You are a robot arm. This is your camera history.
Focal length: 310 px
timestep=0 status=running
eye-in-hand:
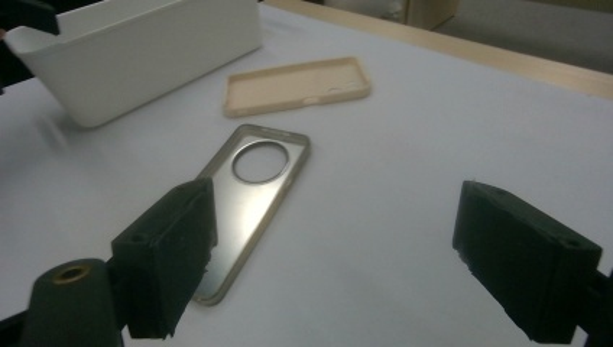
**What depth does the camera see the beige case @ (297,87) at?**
roughly 36.8 centimetres

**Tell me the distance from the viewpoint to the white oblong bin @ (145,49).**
roughly 34.4 centimetres

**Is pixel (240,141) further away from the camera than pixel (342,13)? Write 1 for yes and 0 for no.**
0

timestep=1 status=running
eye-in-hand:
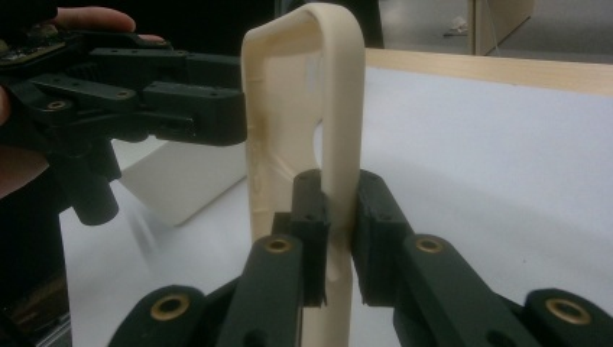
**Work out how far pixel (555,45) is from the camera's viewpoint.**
roughly 153.9 centimetres

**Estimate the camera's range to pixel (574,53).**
roughly 144.7 centimetres

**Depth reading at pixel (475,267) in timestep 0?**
roughly 8.9 centimetres

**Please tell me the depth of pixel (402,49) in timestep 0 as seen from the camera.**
roughly 40.4 centimetres

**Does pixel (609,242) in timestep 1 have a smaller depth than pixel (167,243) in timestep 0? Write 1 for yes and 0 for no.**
0

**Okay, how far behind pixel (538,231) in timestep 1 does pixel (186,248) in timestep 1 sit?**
roughly 11.0 centimetres

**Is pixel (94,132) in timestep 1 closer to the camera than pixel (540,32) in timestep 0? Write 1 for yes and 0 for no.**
1

